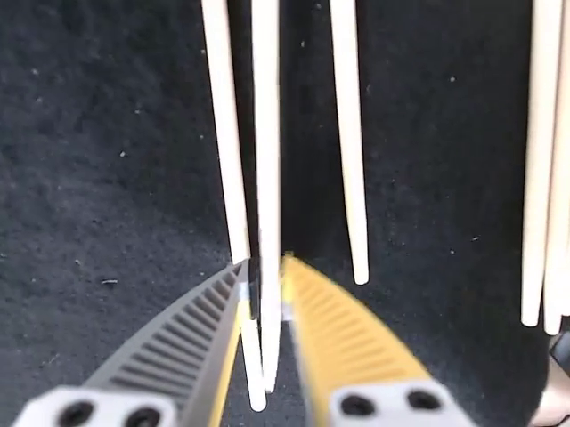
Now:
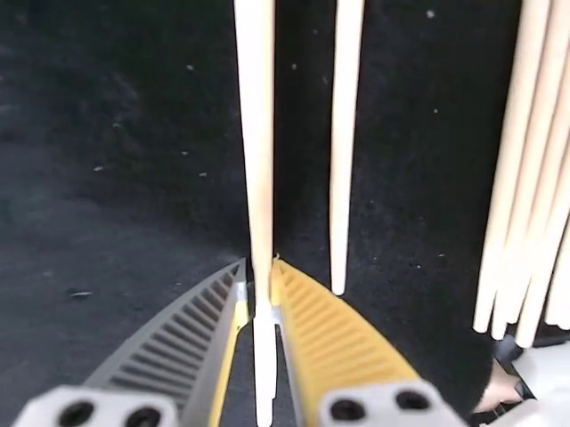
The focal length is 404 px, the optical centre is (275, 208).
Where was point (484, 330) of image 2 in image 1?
[535, 324]
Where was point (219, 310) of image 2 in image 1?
moved
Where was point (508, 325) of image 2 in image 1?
[562, 318]
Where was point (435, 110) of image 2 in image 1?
[452, 78]
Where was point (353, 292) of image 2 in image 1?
[379, 281]
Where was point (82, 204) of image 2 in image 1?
[109, 190]
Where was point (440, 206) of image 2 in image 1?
[469, 184]
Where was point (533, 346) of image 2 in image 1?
out of view
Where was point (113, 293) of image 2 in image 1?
[141, 281]
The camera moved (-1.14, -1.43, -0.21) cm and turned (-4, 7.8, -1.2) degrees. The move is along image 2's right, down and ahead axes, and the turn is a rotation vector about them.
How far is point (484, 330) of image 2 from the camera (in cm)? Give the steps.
Same point in image 1: (535, 324)
Lens distortion: small
Without the rotation = (535, 324) rotated by (4, -7.8, 1.2) degrees = (458, 291)
Disparity in y = 291 − 330 = -39 px
Pixels from centre = 291 − 208 = 83 px
Depth = (focal length × move down − pixels from centre × move ahead) / disparity = (404 × (-1.43) − 83 × (-0.21)) / (-39) = (-577.72 − (-17.43)) / (-39) = -560.29 / (-39) = 14.4 cm
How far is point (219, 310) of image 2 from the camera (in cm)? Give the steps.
Same point in image 1: it moved, so can't triangulate
Estimated depth ≈ 10.5 cm
